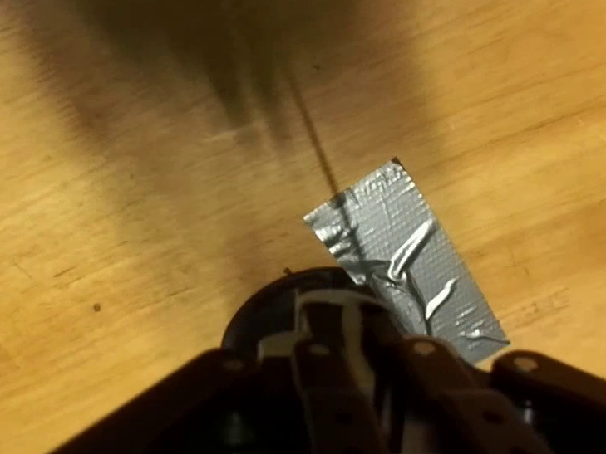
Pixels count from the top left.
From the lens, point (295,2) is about 23.8 cm away.
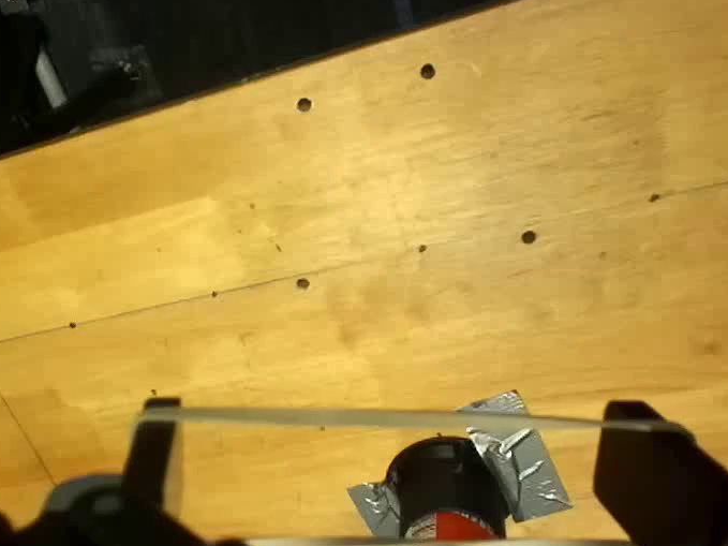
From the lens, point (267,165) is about 54.0 cm away.
